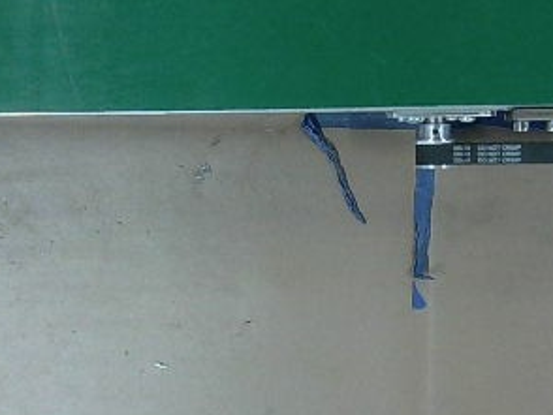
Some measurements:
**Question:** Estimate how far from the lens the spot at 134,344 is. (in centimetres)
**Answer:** 48.2 centimetres.

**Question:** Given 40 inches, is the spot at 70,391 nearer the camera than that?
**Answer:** Yes.

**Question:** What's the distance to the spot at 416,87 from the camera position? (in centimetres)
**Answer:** Around 38.4 centimetres.

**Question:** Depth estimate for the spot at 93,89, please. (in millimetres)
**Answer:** It's about 400 millimetres away.

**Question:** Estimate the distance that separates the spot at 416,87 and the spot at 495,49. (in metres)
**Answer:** Estimated: 0.039 metres.

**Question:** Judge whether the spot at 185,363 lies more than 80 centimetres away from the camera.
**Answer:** No.

